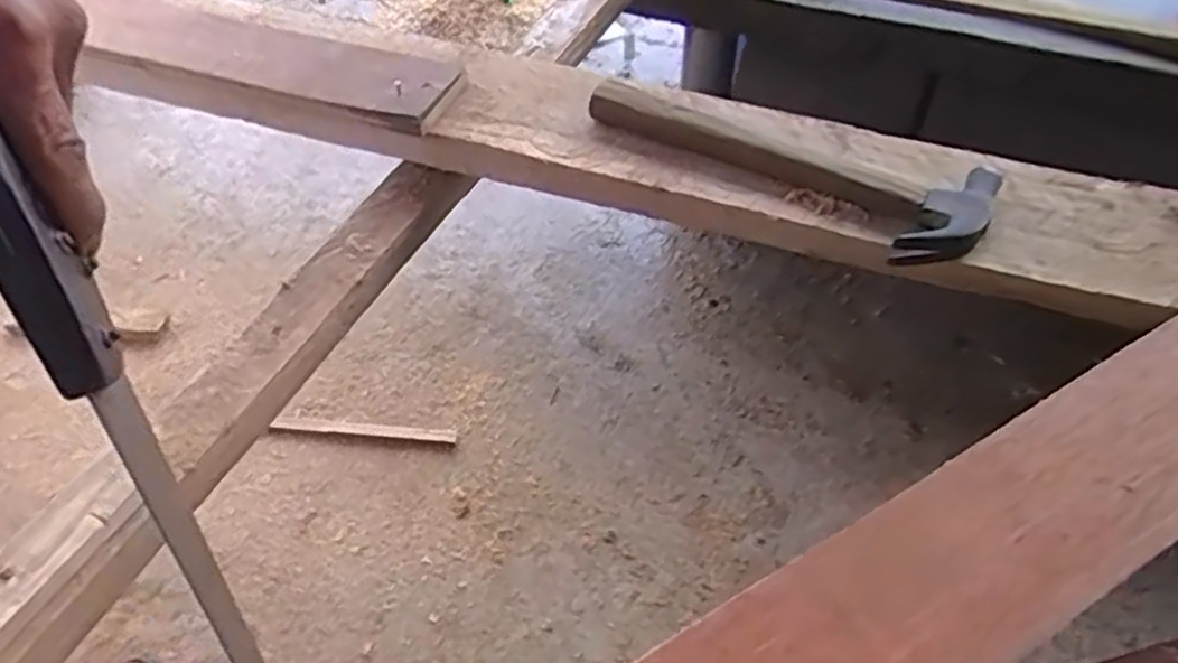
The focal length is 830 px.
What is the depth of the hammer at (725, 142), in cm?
69.8
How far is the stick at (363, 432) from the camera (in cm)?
118.6
